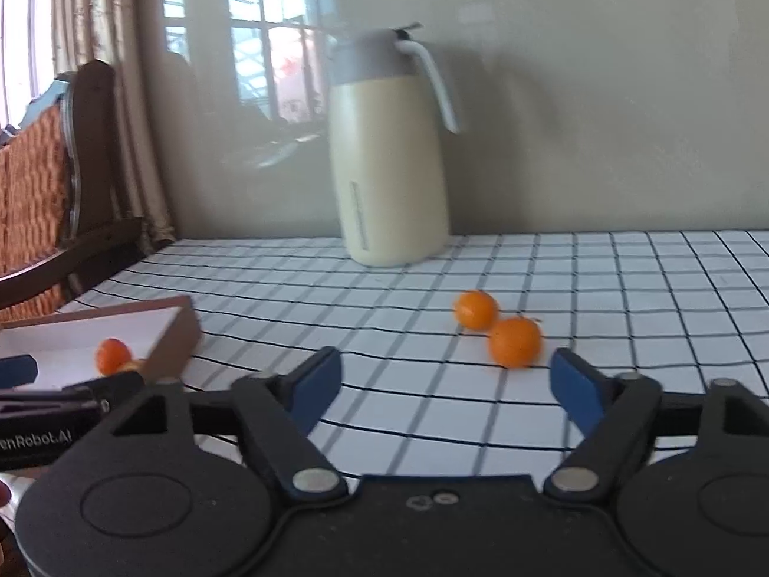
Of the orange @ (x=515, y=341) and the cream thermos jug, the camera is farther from the cream thermos jug.
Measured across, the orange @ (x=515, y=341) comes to 3.7 cm.
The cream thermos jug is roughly 12.8 cm across.
